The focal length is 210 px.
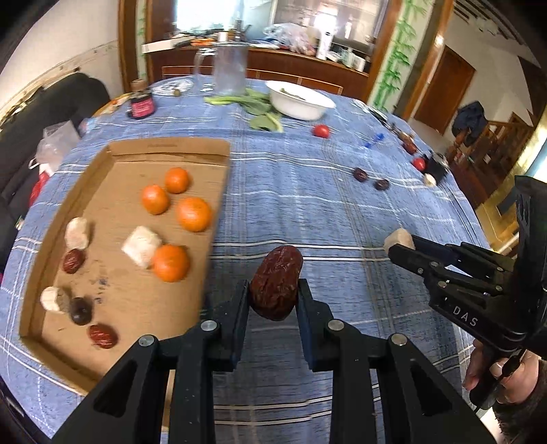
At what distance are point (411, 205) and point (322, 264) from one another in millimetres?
219

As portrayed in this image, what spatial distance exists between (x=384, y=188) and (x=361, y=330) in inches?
8.94

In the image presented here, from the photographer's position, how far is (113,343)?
0.404ft

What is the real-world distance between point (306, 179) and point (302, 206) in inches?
2.11

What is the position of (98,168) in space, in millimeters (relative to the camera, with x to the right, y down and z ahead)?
(-254, -90, 218)

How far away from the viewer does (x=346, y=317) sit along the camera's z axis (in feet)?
0.598

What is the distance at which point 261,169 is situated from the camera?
0.282 metres

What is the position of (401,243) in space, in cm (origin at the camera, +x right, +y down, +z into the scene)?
(11.9, 1.2, 16.7)

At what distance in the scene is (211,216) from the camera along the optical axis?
0.204m

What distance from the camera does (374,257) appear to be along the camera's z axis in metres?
0.228

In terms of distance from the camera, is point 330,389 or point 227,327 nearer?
point 227,327

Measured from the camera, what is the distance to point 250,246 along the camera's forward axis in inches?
8.36

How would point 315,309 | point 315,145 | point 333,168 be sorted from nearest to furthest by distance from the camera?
point 315,309 < point 333,168 < point 315,145

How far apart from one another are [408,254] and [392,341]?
0.378ft

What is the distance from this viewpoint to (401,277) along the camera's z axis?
21.6cm

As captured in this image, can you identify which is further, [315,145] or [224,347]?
[315,145]

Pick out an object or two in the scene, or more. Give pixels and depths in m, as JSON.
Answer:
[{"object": "box", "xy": [170, 145], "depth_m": 0.248}, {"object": "blue cloth", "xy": [307, 204], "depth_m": 0.258}, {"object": "wrinkled red date", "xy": [276, 281], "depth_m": 0.109}]

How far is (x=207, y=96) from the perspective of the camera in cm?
42.4
